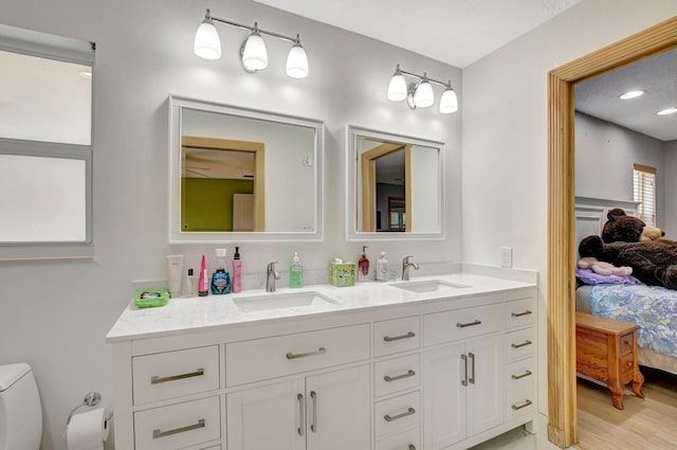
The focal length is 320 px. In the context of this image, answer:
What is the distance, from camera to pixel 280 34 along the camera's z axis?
1808 mm

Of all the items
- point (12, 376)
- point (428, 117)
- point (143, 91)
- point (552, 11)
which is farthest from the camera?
point (428, 117)

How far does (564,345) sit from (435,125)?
1581 millimetres

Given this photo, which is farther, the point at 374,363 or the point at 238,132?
the point at 238,132

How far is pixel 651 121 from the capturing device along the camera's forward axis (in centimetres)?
358

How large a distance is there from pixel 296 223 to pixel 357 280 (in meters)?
0.51

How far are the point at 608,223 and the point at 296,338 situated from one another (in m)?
3.69

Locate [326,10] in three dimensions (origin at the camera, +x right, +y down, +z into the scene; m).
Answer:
(-0.07, -1.19, 1.80)

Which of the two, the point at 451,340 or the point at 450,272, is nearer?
the point at 451,340

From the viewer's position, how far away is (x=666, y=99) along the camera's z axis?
2975mm

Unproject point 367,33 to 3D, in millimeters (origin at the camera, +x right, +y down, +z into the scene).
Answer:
(182, -1197, 2023)

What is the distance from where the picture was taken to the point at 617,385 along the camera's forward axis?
85.3 inches

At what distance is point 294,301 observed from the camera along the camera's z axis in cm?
166

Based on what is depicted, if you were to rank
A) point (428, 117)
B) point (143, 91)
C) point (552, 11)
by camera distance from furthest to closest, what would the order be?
point (428, 117)
point (552, 11)
point (143, 91)

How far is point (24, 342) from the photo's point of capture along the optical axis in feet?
4.34

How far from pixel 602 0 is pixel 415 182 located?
4.26ft

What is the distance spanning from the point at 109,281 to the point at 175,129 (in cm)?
75

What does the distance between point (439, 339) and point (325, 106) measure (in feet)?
4.68

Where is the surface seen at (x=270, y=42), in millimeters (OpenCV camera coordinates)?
(-376, -1003, 1784)

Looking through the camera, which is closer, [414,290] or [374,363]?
[374,363]

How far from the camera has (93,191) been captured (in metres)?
1.43

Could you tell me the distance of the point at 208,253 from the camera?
1.63 m

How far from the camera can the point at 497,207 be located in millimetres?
2166
